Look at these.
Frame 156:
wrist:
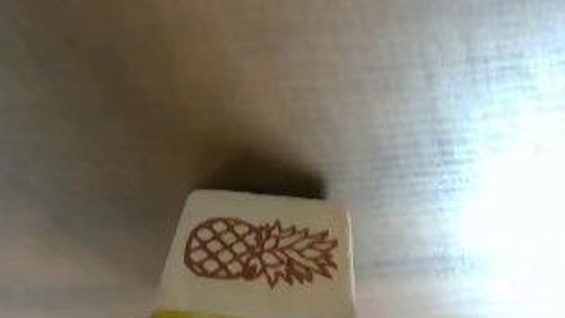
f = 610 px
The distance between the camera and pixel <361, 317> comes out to 138 mm.
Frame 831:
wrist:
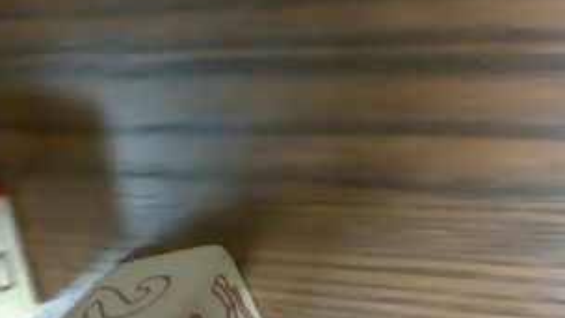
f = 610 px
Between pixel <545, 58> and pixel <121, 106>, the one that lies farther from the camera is pixel <121, 106>.
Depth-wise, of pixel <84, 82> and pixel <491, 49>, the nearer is pixel <491, 49>.
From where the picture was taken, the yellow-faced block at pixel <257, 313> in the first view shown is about 85 mm away.
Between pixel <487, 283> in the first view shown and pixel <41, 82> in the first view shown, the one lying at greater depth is pixel <487, 283> in the first view shown.
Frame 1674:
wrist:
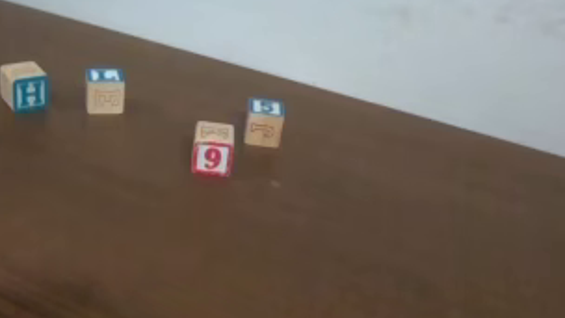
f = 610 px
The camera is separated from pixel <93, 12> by 687 mm.
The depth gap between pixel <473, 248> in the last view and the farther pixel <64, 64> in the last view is 146 mm.
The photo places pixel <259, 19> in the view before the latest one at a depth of 92 mm.
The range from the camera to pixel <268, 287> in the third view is 371 mm.
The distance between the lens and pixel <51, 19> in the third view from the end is 91 mm.
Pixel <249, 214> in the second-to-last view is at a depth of 108 mm.
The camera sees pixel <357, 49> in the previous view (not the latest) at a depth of 89 mm.
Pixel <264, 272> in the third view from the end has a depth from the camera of 91 mm.
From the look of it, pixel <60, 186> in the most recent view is 418 mm from the camera.
